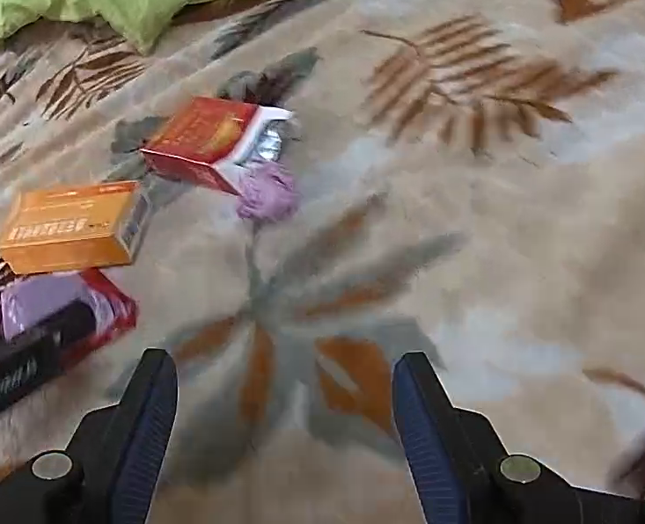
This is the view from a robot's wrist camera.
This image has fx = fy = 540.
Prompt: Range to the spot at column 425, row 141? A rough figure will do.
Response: 29 centimetres

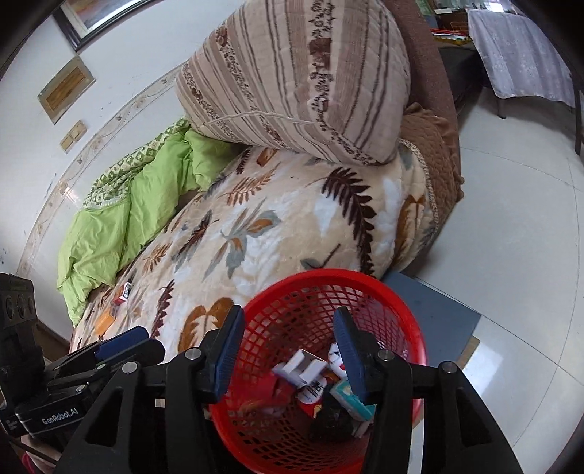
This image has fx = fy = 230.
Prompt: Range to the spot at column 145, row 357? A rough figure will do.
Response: 12 centimetres

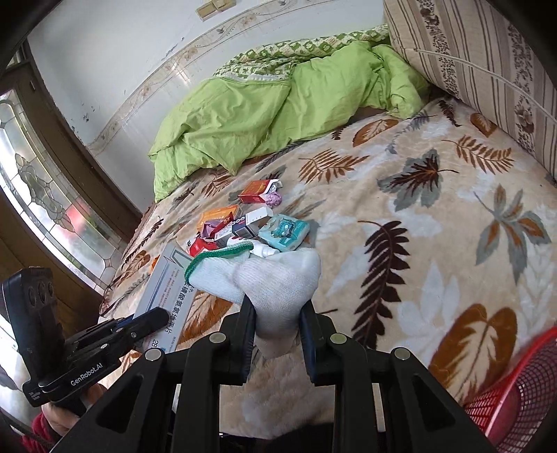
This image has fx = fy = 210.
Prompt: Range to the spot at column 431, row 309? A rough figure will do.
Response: 16 centimetres

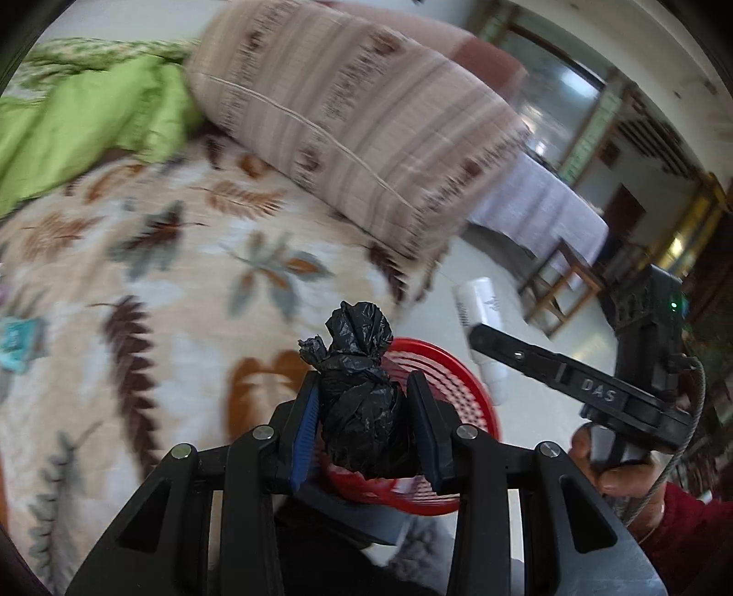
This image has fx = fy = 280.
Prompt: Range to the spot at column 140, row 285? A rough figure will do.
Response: 24 centimetres

